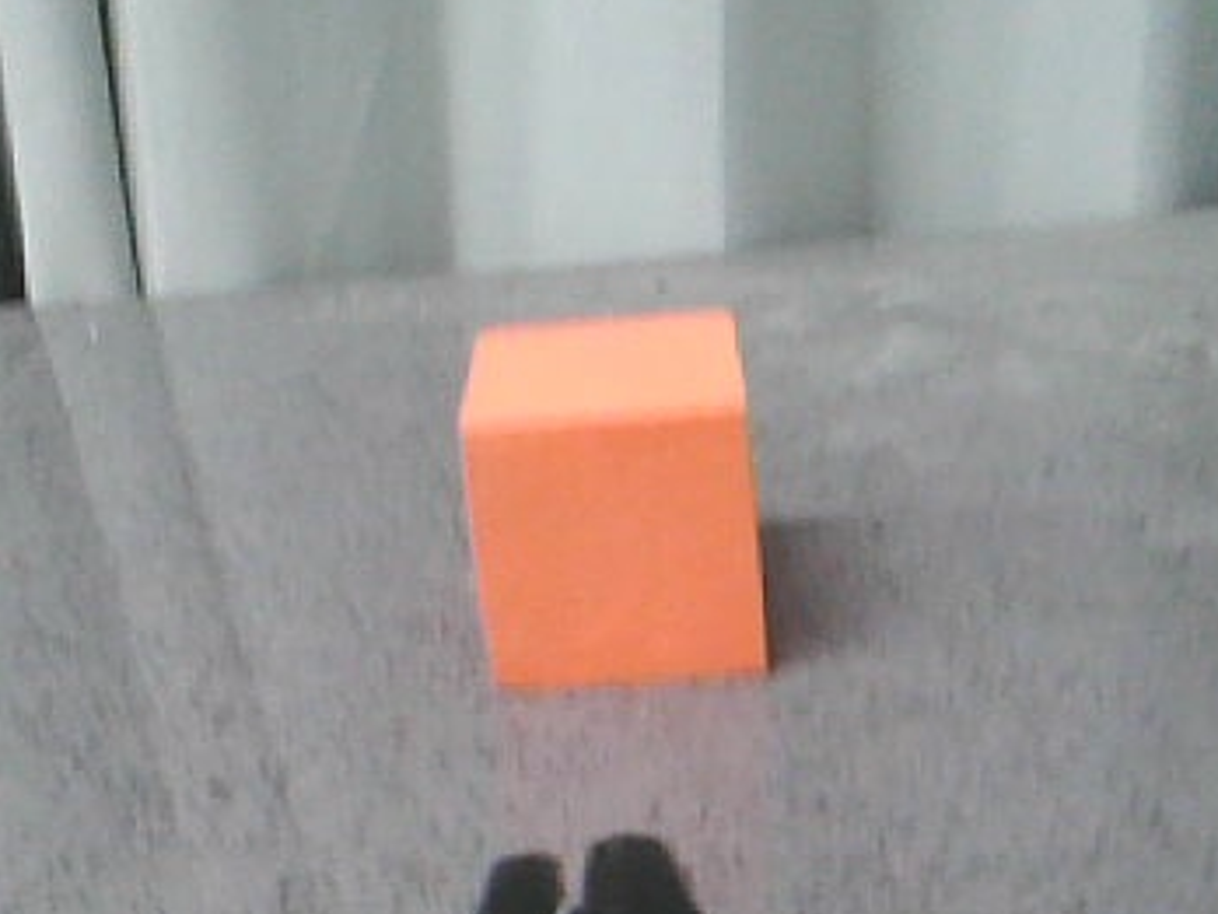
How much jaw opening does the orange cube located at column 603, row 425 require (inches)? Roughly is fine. 2 inches
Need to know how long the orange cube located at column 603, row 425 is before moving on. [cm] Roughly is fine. 8 centimetres
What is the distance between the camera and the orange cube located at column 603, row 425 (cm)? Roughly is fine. 35 centimetres
